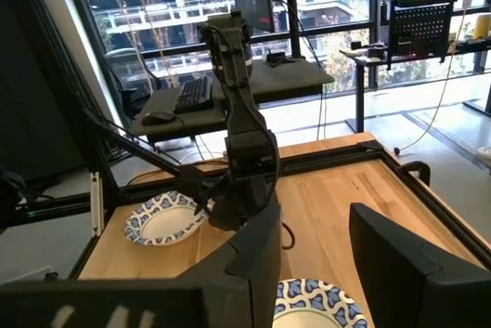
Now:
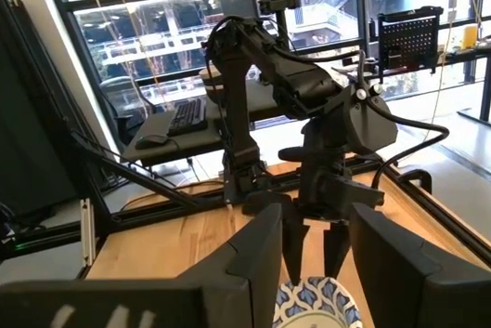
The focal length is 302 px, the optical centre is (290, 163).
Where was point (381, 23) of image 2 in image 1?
[394, 8]
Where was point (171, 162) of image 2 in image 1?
[176, 138]
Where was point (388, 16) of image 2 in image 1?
[401, 0]
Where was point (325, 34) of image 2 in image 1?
[335, 14]
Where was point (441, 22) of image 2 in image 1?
[455, 9]
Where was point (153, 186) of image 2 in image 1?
[159, 163]
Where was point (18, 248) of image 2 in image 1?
[30, 215]
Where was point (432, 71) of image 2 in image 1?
[441, 60]
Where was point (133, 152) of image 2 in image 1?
[139, 128]
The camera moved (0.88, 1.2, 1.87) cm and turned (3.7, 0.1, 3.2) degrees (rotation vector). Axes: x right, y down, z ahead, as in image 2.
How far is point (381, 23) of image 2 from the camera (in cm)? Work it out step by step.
Match in image 1: (394, 8)
Lens distortion: small
Without the rotation = (394, 8) rotated by (-3.7, -0.1, -3.2) degrees = (382, 27)
Shift in y = 27 - 23 = 4 px, too small to triangulate
Depth by eye ~ 213.8 cm
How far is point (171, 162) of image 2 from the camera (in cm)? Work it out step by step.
Match in image 1: (176, 138)
Lens distortion: small
Without the rotation = (176, 138) rotated by (-3.7, -0.1, -3.2) degrees = (175, 164)
Shift in x = 175 - 171 = 4 px, too small to triangulate
Depth by eye ~ 110.9 cm
